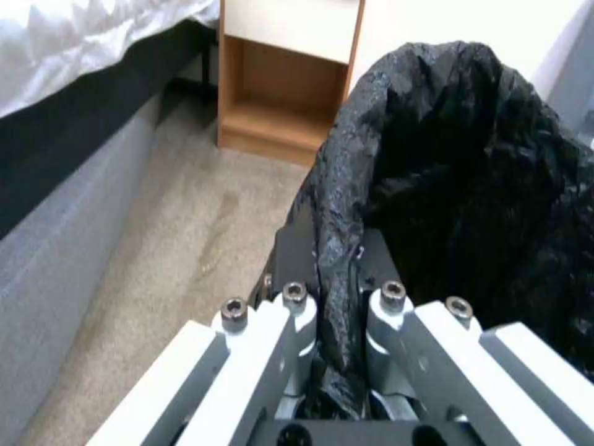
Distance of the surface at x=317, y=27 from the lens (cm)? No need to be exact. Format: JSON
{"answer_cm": 85}

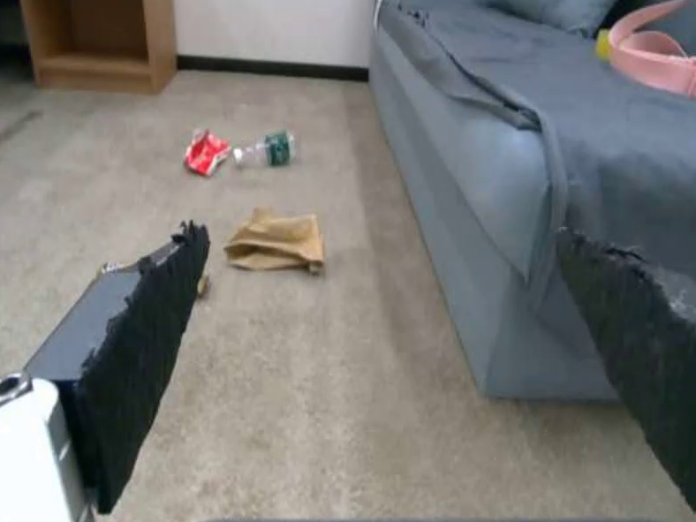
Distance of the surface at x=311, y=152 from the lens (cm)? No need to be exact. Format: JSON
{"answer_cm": 129}

